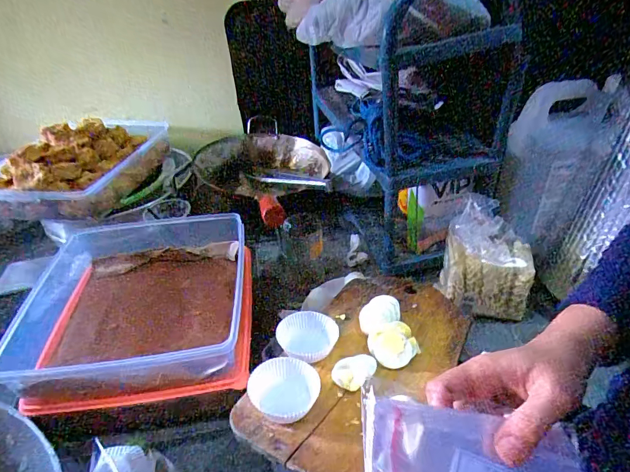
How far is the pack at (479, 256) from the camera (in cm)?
63.8
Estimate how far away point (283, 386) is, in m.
0.388
